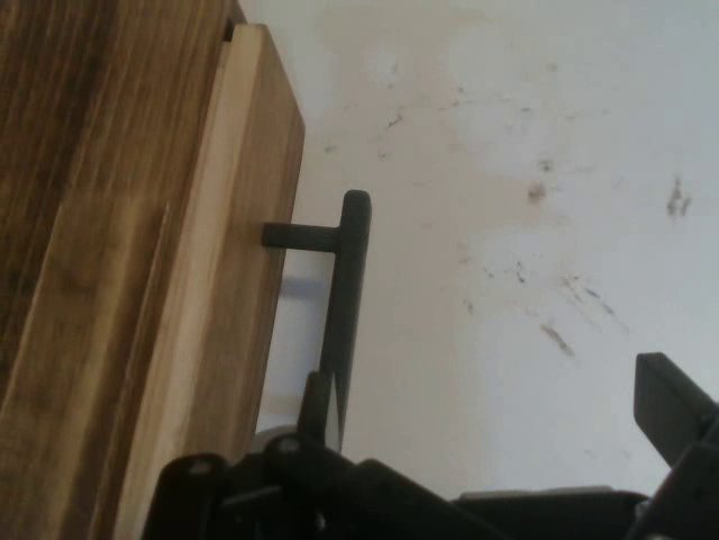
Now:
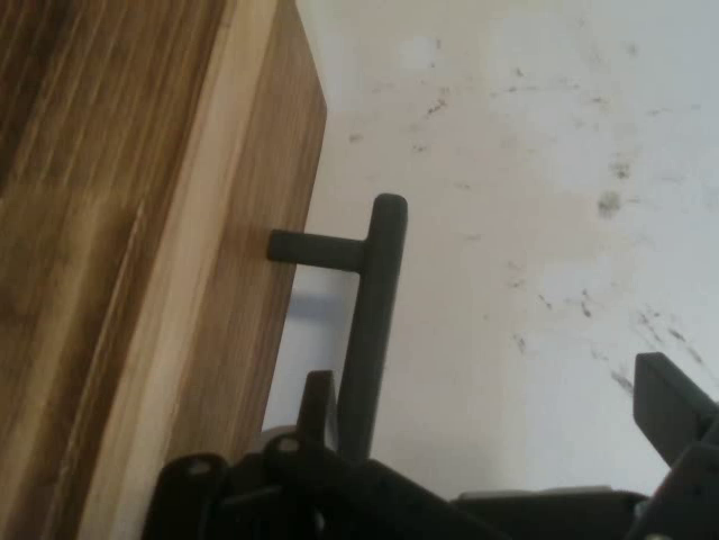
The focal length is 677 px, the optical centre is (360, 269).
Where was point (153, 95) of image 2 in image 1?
[171, 121]
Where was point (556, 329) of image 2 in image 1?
[497, 294]
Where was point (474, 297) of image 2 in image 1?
[431, 273]
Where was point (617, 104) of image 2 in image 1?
[541, 111]
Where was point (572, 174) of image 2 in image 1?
[506, 170]
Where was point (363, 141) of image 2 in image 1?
[336, 151]
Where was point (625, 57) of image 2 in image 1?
[547, 73]
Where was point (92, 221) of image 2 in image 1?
[131, 217]
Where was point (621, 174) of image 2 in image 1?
[546, 169]
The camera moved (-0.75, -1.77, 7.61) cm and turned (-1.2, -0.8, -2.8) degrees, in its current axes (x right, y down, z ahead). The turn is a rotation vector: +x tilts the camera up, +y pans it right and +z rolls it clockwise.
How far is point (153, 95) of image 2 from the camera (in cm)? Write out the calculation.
Match in image 1: (171, 121)
Lens distortion: small
Corrected for the turn = (171, 121) rotated by (1.2, 0.8, 2.8) degrees = (188, 98)
Shift in x = 188 - 153 = 35 px
Pixels from centre = 188 - 360 = -172 px
Depth = (focal length × move right - pixels from centre × move ahead) / shift = (677 × (-0.75) - (-172) × 7.61) / 35 = (-507.75 - (-1308.92)) / 35 = 801.17 / 35 = 22.9 cm
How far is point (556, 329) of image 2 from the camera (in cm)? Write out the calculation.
Match in image 1: (497, 294)
Lens distortion: small
Corrected for the turn = (497, 294) rotated by (1.2, 0.8, 2.8) degrees = (506, 287)
Shift in x = 506 - 556 = -50 px
Pixels from centre = 506 - 360 = 146 px
Depth = (focal length × move right - pixels from centre × move ahead) / shift = (677 × (-0.75) - 146 × 7.61) / (-50) = (-507.75 - 1111.06) / (-50) = -1618.81 / (-50) = 32.4 cm
